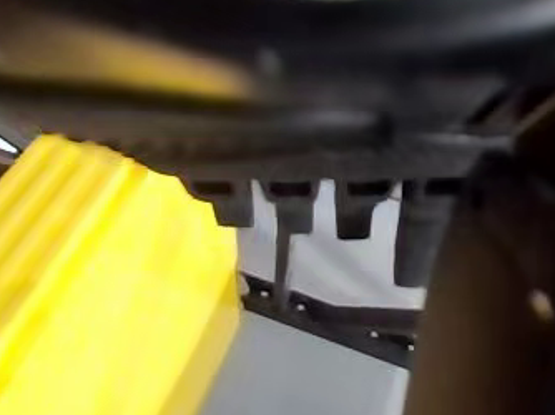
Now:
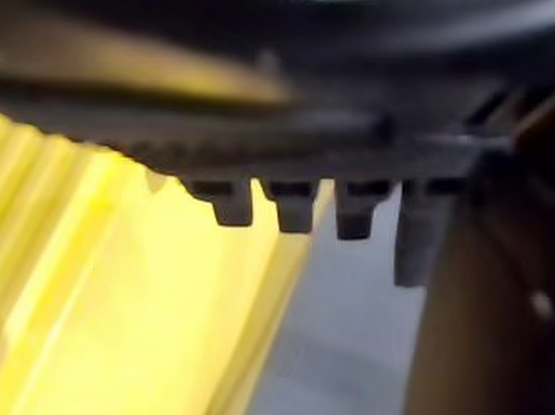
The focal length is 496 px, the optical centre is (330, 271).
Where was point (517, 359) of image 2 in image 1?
on the gripper
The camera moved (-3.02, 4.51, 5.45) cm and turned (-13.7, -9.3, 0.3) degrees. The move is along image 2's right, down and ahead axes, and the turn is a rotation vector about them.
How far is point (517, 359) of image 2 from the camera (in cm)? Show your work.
Match in image 1: it moves with the camera, so can't triangulate
Estimated depth ≈ 5.0 cm
